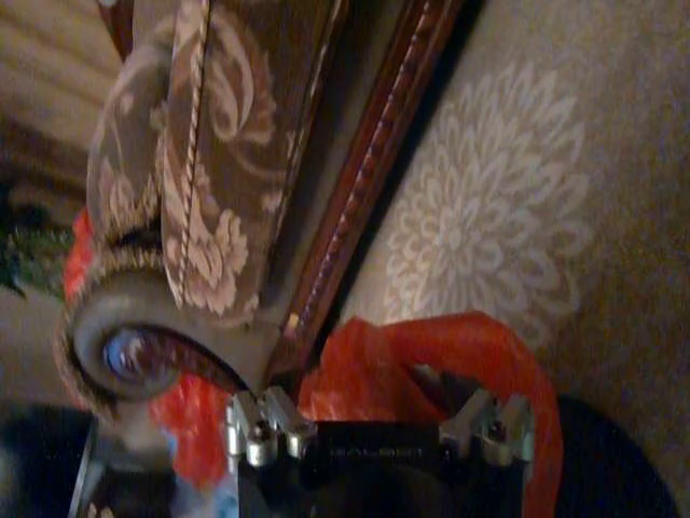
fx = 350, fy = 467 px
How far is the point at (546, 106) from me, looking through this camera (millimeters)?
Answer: 474 millimeters
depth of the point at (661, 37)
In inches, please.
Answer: 14.2 inches
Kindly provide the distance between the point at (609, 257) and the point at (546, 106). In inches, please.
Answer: 7.4 inches
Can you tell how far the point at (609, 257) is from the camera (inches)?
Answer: 14.5 inches
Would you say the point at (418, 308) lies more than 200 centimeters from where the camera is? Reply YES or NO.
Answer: NO
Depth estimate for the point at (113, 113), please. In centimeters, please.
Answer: 71.1 centimeters
